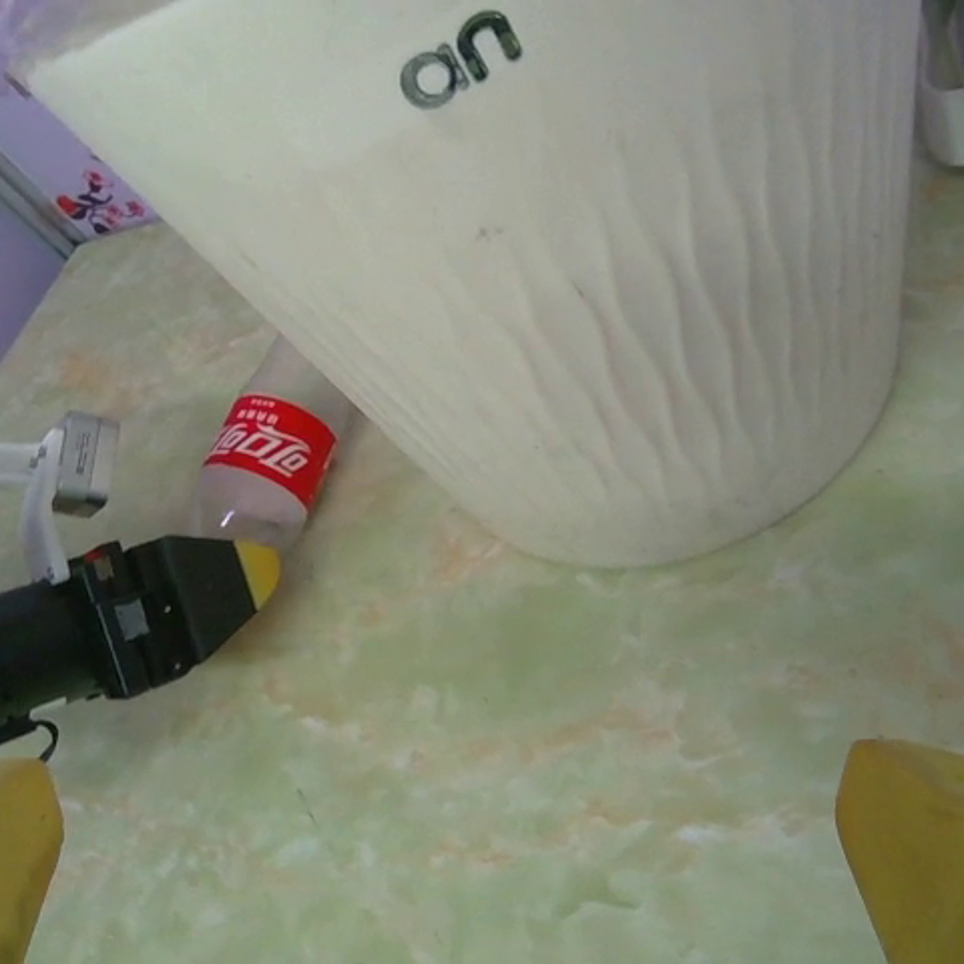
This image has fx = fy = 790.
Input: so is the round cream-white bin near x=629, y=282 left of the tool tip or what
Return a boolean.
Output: false
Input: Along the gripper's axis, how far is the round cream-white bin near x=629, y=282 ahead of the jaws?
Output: around 13.5 centimetres
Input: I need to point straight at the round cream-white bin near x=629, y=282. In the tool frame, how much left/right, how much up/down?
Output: right: 4.9 centimetres and up: 3.5 centimetres
